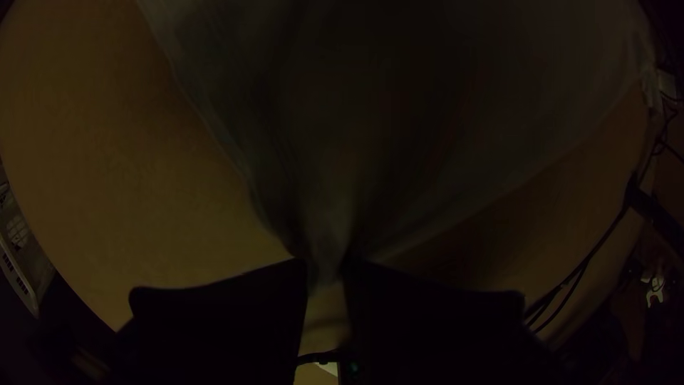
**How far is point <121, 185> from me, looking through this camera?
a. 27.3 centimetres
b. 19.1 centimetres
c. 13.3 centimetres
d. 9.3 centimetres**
d. 9.3 centimetres

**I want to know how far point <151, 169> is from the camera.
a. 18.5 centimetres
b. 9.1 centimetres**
b. 9.1 centimetres

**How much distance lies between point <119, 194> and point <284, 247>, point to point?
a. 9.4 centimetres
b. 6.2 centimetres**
a. 9.4 centimetres

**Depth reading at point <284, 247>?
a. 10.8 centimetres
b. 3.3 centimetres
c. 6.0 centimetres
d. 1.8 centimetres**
a. 10.8 centimetres

